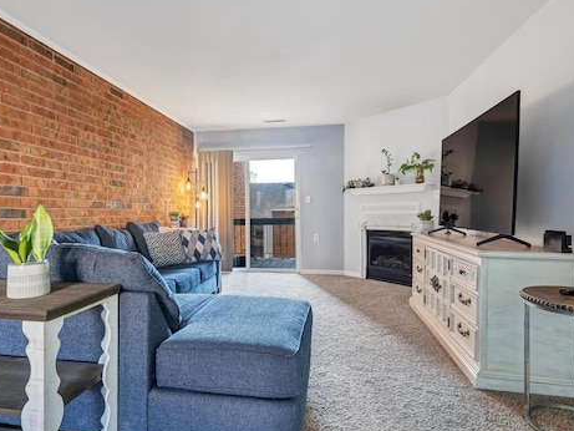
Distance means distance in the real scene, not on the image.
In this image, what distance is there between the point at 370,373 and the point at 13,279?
6.17 ft

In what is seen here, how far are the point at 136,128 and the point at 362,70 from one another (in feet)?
8.04

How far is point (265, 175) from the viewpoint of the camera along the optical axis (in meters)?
5.40

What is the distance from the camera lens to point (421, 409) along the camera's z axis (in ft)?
5.70

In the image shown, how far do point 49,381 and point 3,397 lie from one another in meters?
0.22

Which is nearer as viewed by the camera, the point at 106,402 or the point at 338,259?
the point at 106,402

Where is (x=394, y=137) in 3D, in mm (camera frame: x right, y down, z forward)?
(1396, -1036, 4607)

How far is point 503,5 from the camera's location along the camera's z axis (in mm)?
2255

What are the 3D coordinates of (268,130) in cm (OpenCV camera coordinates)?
(-31, -134, 528)

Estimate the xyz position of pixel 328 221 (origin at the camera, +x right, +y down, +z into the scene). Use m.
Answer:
(0.60, 0.08, 5.22)

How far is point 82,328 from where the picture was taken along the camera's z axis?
123cm

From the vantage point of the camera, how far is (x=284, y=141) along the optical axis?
208 inches

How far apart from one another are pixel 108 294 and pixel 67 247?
0.31 m

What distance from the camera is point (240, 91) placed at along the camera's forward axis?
362cm

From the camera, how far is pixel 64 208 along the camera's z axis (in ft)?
8.45

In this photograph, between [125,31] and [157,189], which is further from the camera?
[157,189]

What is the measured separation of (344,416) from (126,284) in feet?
3.89

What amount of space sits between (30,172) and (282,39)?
6.75 ft

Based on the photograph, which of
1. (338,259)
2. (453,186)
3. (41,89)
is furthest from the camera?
(338,259)

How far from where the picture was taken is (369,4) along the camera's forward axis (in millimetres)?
2141

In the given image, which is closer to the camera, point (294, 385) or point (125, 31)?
point (294, 385)

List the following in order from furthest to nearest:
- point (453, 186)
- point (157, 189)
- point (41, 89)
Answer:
point (157, 189) → point (453, 186) → point (41, 89)

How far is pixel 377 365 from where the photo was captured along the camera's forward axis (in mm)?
2182
